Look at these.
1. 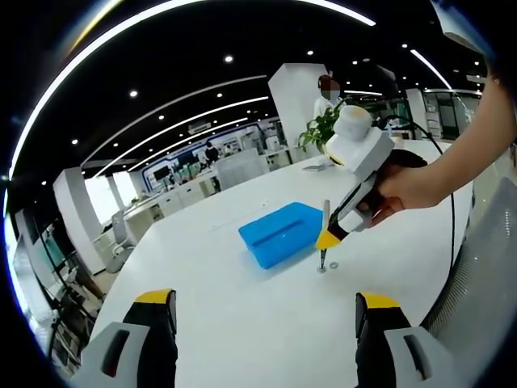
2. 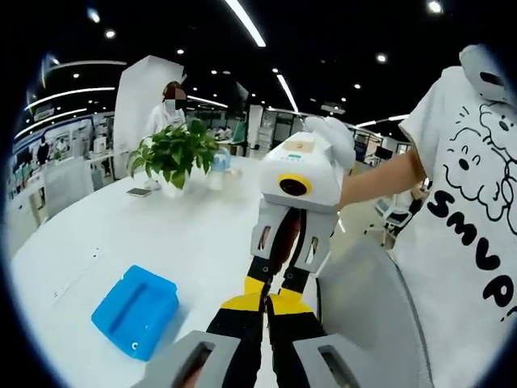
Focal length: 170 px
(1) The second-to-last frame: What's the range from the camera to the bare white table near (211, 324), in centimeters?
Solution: About 22.4 centimetres.
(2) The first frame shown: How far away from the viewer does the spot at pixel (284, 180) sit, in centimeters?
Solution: About 87.0 centimetres.
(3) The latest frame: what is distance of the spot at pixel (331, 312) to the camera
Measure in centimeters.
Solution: About 28.3 centimetres.
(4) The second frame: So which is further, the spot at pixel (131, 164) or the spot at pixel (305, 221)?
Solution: The spot at pixel (131, 164).
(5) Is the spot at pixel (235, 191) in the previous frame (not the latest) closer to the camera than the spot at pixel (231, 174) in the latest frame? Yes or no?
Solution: No.
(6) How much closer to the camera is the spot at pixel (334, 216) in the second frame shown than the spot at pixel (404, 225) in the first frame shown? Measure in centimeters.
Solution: 12.8 centimetres.
